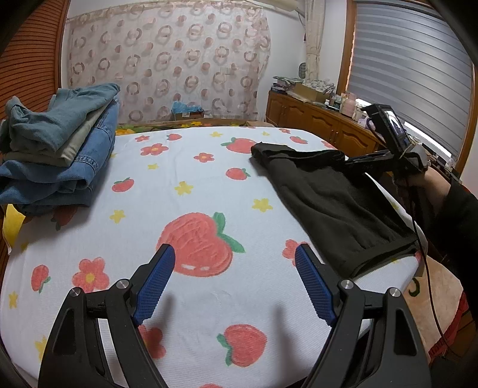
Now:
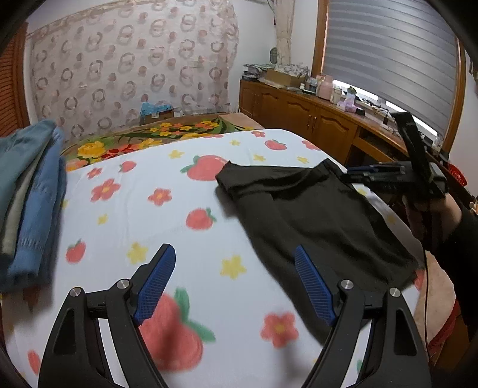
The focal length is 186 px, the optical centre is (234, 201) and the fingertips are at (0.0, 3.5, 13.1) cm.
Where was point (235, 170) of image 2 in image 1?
[266, 146]
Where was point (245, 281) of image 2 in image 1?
[271, 214]
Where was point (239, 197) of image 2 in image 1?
[269, 160]
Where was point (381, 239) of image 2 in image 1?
[382, 210]
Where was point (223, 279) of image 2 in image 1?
[253, 211]
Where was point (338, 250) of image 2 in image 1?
[346, 209]
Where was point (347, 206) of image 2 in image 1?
[355, 185]
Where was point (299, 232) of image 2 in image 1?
[316, 192]
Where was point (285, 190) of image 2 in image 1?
[305, 161]
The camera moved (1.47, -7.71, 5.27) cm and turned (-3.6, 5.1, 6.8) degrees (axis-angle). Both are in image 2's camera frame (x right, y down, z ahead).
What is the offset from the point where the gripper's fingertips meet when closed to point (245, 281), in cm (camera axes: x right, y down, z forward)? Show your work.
Match in image 1: (271, 214)
Lens distortion: small
Without the rotation = (271, 214) rotated by (3.6, -5.1, -6.8) degrees = (255, 199)
Disparity in y = 199 - 281 = -82 px
Pixels from centre = 199 - 201 = -2 px
Depth = (focal length * move down - pixels from centre * move ahead) / disparity = (186 * (-7.71) - (-2) * 5.27) / (-82) = (-1434.06 - (-10.54)) / (-82) = -1423.52 / (-82) = 17.4 cm
Right of the camera ~ 1.1 cm
Down from the camera ~ 8.0 cm
Offset = (right, down, depth) - fingertips = (1.1, 8.0, 17.4) - (0.0, 3.5, 13.1) = (1.1, 4.5, 4.3) cm
Between the fingers? no
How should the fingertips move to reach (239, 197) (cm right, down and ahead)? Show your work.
Match in image 1: (269, 160)
Lens distortion: small
Without the rotation = (269, 160) rotated by (3.6, -5.1, -6.8) degrees = (247, 145)
Disparity in y = 145 - 197 = -52 px
Pixels from centre = 145 - 201 = -56 px
Depth = (focal length * move down - pixels from centre * move ahead) / disparity = (186 * (-7.71) - (-56) * 5.27) / (-52) = (-1434.06 - (-295.12)) / (-52) = -1138.94 / (-52) = 21.9 cm
Right of the camera = (x - centre x) * depth / focal length = (239 - 234) * 21.9 / 186 = 0.6 cm
Down from the camera = (y - centre y) * depth / focal length = (197 - 201) * 21.9 / 186 = -0.5 cm
Offset = (right, down, depth) - fingertips = (0.6, -0.5, 21.9) - (0.0, 3.5, 13.1) = (0.6, -4.0, 8.8) cm
Between the fingers? no
